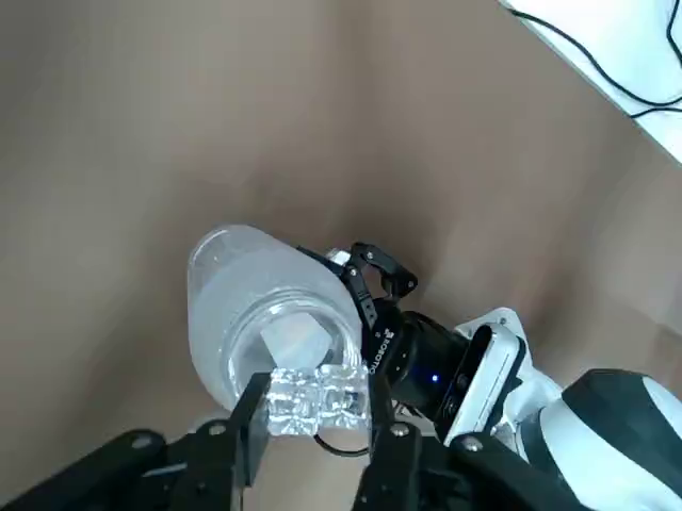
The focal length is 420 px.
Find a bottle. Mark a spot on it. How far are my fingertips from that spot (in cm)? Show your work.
Where the fingertips would meet: at (320, 395), depth ≈ 15.6 cm
Bottle: at (269, 309), depth ≈ 19.4 cm
Ahead = object depth - fingertip depth = 19.4 - 15.6 = 3.8 cm
Right of the fingertips ≈ -2.6 cm
Down from the fingertips ≈ -2.8 cm
Distance = √(ahead² + right² + down²) = √(3.8² + (-2.6)² + (-2.8)²) = 5.4 cm
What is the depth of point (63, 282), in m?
0.347
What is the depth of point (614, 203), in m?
0.589
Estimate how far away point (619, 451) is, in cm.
30.0
